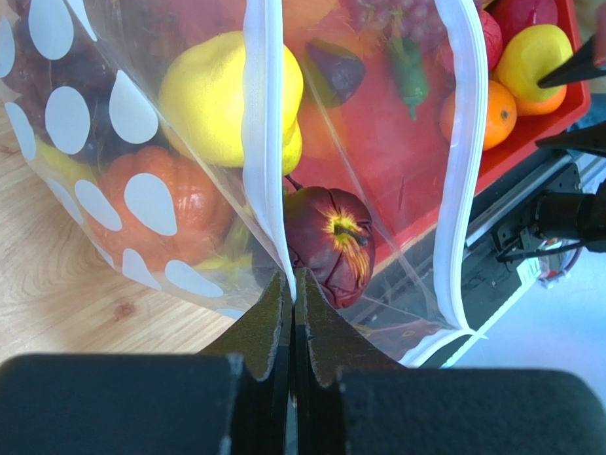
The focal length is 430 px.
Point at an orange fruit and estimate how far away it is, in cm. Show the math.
Position in the image: (530, 109)
Edge pixels: (518, 109), (564, 97)
Span in the image = √((564 - 518)² + (109 - 97)²) = 48 px
True span ≈ 5.2 cm
Depth = focal length × true span / span in the image = 430 × 5.2 / 48 = 46.6 cm
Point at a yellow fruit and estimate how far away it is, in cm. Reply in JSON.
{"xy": [539, 50], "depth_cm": 40.7}
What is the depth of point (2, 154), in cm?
28.6
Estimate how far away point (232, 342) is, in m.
0.084
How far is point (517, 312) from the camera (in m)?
0.586
